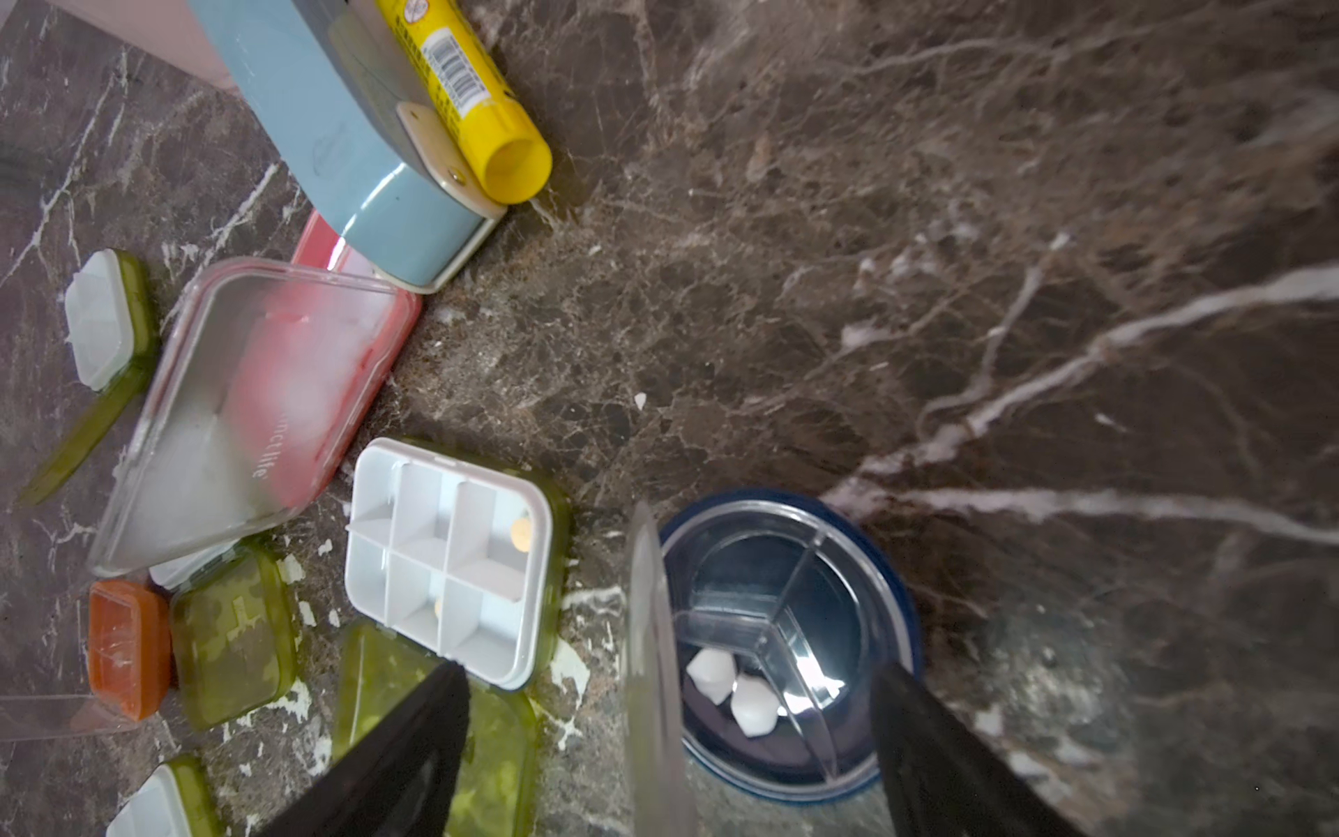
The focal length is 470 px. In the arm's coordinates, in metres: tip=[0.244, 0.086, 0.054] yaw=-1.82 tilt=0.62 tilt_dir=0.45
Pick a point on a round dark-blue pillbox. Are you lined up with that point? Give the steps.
Round dark-blue pillbox: at (790, 646)
Going straight down, the gripper lands at: (722, 619)
Gap right in the image ~ 0.018 m
Gap up in the image ~ -0.005 m
Image right, in the arm's axes = (cos(yaw), sin(yaw)) = (cos(-1.82), sin(-1.82)) = (-0.247, -0.969)
Image up, in the arm's axes = (-sin(yaw), cos(yaw)) = (0.969, -0.247)
Move = gap right * image right + gap up * image up = 0.018 * (-0.247, -0.969) + (-0.005) * (0.969, -0.247) = (-0.009, -0.016) m
New position = tip + move = (0.244, 0.086) + (-0.009, -0.016) = (0.235, 0.070) m
Length of the move = sqrt((-0.009)**2 + (-0.016)**2) = 0.018 m
Lined up (within 0.02 m)? 0.018 < 0.02, so yes
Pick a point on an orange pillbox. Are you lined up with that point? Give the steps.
Orange pillbox: at (126, 646)
Going straight down, the gripper lands at: (722, 619)
Gap right in the image ~ -0.366 m
Gap up in the image ~ -0.079 m
Image right, in the arm's axes = (cos(yaw), sin(yaw)) = (cos(-1.82), sin(-1.82)) = (-0.247, -0.969)
Image up, in the arm's axes = (-sin(yaw), cos(yaw)) = (0.969, -0.247)
Move = gap right * image right + gap up * image up = -0.366 * (-0.247, -0.969) + (-0.079) * (0.969, -0.247) = (0.014, 0.374) m
New position = tip + move = (0.244, 0.086) + (0.014, 0.374) = (0.258, 0.460) m
Length of the move = sqrt(0.014**2 + 0.374**2) = 0.374 m
Lined up (within 0.02 m)? 0.374 >= 0.02, so no
